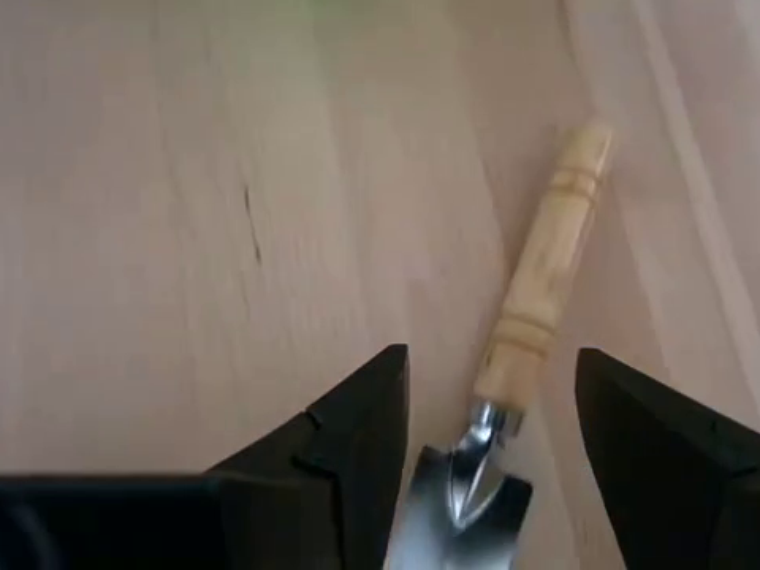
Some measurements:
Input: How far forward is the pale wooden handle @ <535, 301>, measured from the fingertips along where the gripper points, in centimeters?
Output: 4.5 cm or so.
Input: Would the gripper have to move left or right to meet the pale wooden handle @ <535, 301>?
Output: Right, as far as I can tell.
